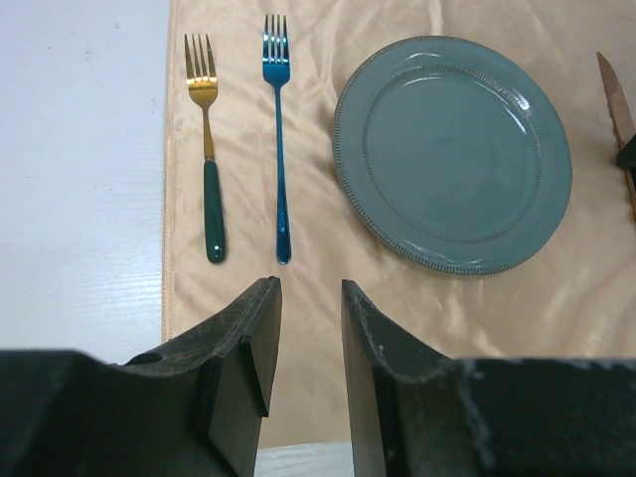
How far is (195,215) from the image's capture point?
0.302m

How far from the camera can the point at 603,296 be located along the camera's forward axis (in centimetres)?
34.4

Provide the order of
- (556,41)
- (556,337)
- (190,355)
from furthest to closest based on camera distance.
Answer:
(556,41)
(556,337)
(190,355)

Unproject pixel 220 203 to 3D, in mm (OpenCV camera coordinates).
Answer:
(-79, -30, 302)

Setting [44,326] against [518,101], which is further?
[518,101]

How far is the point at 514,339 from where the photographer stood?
0.323 meters

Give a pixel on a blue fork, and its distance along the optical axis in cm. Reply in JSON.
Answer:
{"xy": [280, 149], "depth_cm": 32.1}

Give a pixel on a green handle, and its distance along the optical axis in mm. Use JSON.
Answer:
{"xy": [210, 160], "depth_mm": 307}

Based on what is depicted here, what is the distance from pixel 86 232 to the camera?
11.33 inches

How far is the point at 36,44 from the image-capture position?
1.025 feet

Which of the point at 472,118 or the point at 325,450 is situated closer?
the point at 325,450

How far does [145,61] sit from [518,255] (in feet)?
1.150

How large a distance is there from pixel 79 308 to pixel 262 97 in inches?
8.56

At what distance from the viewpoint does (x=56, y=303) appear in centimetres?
27.5

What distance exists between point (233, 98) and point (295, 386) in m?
0.237

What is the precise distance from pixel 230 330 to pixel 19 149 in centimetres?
30.5

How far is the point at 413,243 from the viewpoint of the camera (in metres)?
0.308

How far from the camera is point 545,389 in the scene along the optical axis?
32mm

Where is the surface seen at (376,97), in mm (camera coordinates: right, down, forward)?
(47, -125, 336)
